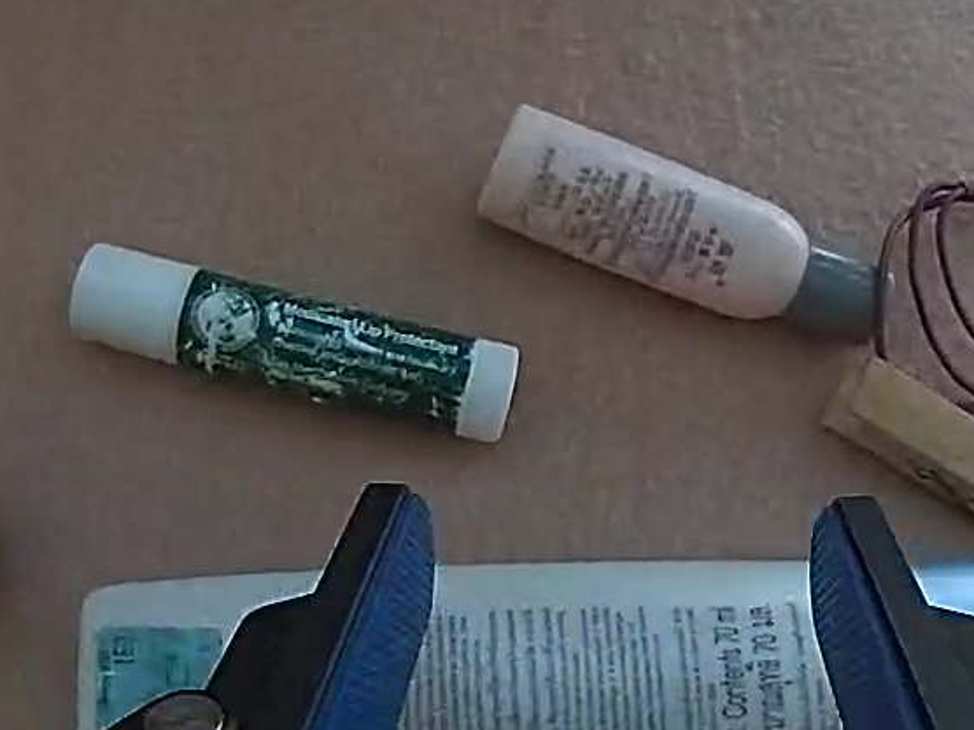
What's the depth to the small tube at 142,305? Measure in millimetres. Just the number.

152

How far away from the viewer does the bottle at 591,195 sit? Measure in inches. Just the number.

6.8

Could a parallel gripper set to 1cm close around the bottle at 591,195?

No

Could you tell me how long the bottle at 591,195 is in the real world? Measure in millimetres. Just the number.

68

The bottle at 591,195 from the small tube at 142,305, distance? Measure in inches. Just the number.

2.9

